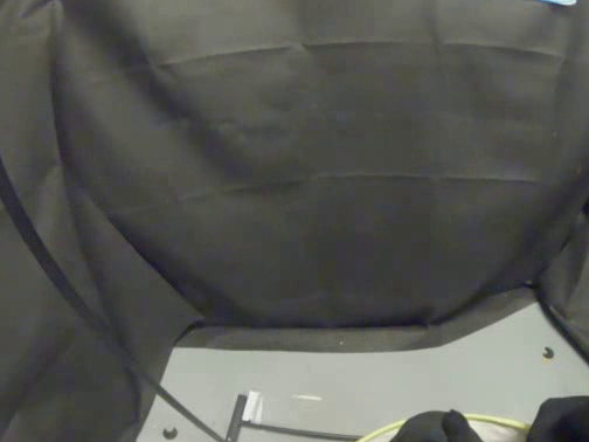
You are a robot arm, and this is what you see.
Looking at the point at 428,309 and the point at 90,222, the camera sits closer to the point at 90,222.
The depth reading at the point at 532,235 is 91.9 cm.
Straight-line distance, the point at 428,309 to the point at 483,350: 23.8 cm.
